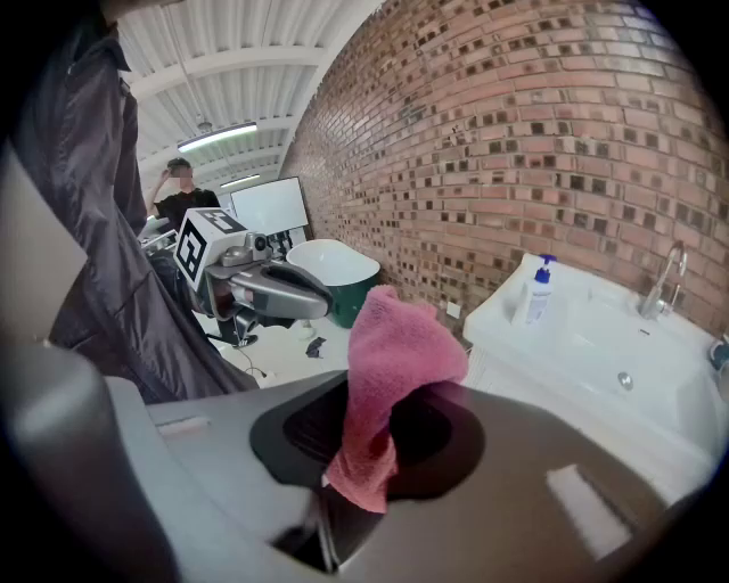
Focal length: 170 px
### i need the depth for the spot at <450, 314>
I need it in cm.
100.5 cm

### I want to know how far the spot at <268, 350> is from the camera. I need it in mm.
1384 mm

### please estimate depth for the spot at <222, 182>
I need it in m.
3.488 m

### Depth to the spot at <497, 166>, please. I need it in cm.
49.2 cm

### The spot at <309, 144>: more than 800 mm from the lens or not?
yes

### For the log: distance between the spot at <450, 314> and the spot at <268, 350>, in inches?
60.0 in

